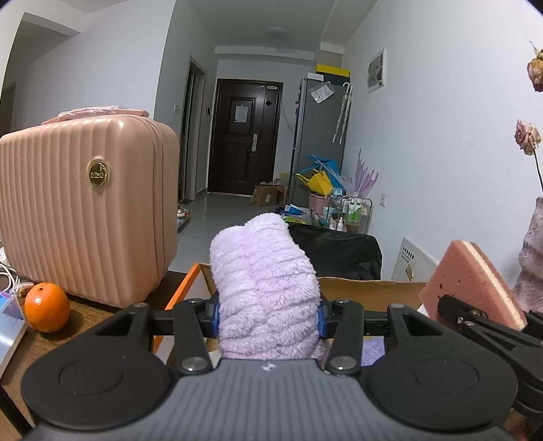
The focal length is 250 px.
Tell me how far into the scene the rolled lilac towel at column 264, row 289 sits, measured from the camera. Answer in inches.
Approx. 4.2 inches
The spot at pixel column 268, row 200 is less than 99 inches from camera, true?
No
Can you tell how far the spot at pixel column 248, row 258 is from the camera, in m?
Approx. 0.121 meters
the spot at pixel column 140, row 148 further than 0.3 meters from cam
No
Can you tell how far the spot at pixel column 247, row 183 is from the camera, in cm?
Approx. 460.4 centimeters
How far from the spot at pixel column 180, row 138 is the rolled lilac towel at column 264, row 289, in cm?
Approx. 345.0 centimeters
